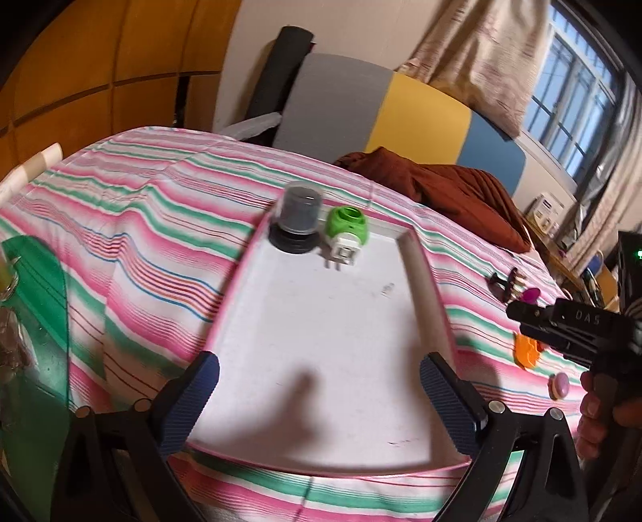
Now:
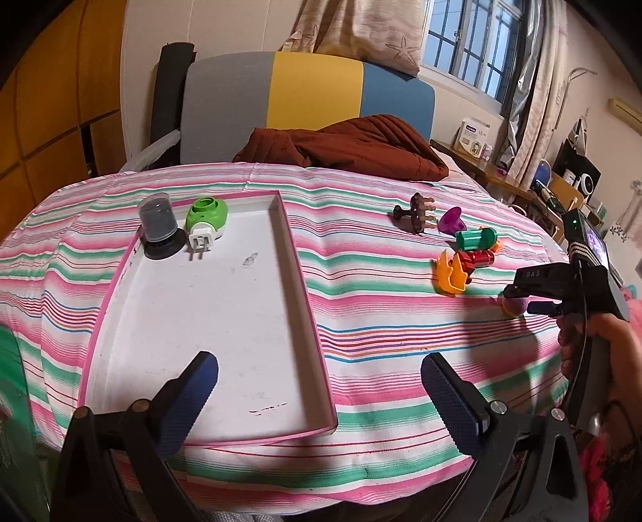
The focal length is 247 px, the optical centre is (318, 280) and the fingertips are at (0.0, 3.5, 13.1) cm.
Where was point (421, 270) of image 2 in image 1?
[507, 340]
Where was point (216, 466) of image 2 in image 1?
[342, 492]
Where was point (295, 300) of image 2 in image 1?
[430, 344]
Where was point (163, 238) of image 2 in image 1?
[302, 233]
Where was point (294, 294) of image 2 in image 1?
[429, 338]
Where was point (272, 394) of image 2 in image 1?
[409, 428]
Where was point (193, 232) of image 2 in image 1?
[339, 240]
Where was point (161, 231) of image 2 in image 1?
[302, 224]
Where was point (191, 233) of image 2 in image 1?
[337, 241]
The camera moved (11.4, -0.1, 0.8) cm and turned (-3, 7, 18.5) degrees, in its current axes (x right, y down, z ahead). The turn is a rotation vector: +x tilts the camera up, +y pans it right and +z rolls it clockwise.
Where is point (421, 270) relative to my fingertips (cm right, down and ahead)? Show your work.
Match in image 1: (507, 340)
Lens distortion: too large to triangulate
Depth by eye ≈ 29.7 cm
Right of the camera ≈ 13.1 cm
Down from the camera ≈ -1.3 cm
From the fingertips = (right, down, depth) − fingertips = (13.1, -1.3, 29.7) − (0.0, 3.5, 13.1) = (13.1, -4.8, 16.6) cm
Would closing now pinch that exact spot? no
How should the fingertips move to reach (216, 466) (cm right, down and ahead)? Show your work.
Match in image 1: (342, 492)
Lens distortion: too large to triangulate
Depth by eye ≈ 12.3 cm
Right of the camera ≈ -7.0 cm
Down from the camera ≈ 12.7 cm
From the fingertips = (right, down, depth) − fingertips = (-7.0, 12.7, 12.3) − (0.0, 3.5, 13.1) = (-7.0, 9.2, -0.8) cm
Would closing now pinch that exact spot? no
